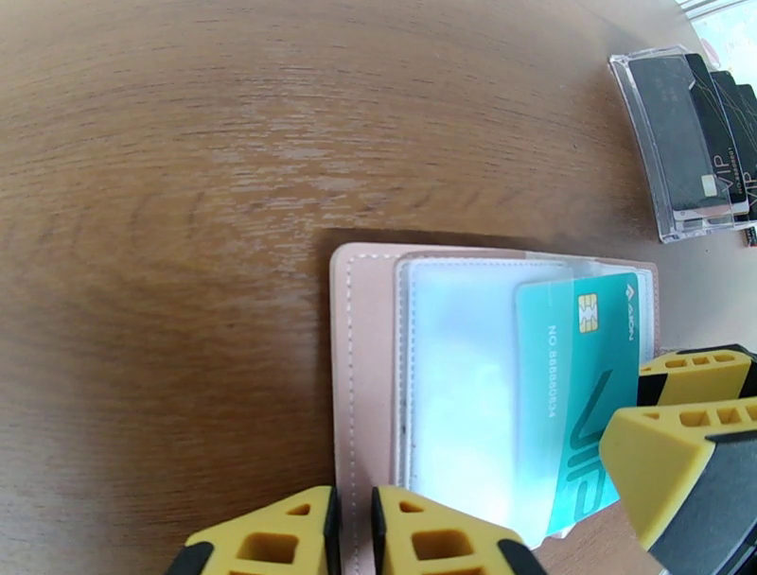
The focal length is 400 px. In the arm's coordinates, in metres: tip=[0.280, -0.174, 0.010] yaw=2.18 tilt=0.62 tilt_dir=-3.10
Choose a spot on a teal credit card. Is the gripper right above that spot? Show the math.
Teal credit card: at (579, 324)
Spot straight below the gripper: (373, 492)
Error right in the image ≈ 0.057 m
Error up in the image ≈ 0.041 m
Image right, in the arm's axes = (cos(yaw), sin(yaw)) = (cos(2.18), sin(2.18)) = (-0.572, 0.820)
Image up, in the arm's axes = (-sin(yaw), cos(yaw)) = (-0.820, -0.572)
Move = error right × image right + error up × image up = 0.057 × (-0.572, 0.820) + 0.041 × (-0.820, -0.572) = (-0.066, 0.023) m
Goal = tip + move = (0.280, -0.174) + (-0.066, 0.023) = (0.214, -0.151) m
Length of the move = √((-0.066)² + 0.023²) = 0.070 m
Lined up (within 0.02 m)? 0.070 ≥ 0.02, so no
